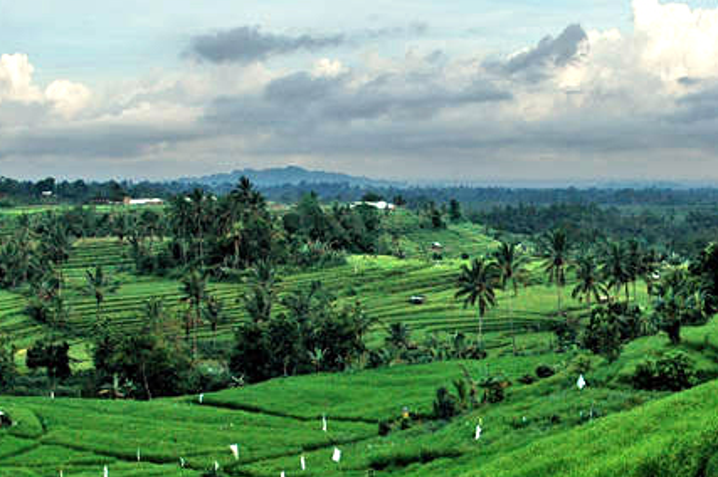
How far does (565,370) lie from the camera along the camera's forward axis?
198 feet

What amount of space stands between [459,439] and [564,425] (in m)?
5.96

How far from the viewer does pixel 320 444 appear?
57.0 m

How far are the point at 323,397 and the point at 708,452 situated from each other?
5621 cm

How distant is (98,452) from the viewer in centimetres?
5799

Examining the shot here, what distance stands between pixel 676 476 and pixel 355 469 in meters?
30.0

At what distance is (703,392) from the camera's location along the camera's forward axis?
2451 cm

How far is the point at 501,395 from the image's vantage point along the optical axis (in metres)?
56.4

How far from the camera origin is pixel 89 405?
238 feet

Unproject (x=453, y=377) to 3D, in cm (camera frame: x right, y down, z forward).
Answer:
(756, 1104, 7340)

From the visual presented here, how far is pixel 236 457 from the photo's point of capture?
53449 millimetres

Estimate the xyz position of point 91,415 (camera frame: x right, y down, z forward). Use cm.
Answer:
(-1862, 1268, 6839)

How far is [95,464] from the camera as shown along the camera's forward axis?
55545mm

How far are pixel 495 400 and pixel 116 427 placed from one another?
26021 mm

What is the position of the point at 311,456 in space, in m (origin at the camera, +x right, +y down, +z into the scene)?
(-2.50, 12.25, 52.65)

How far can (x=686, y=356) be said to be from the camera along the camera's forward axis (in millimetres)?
38657
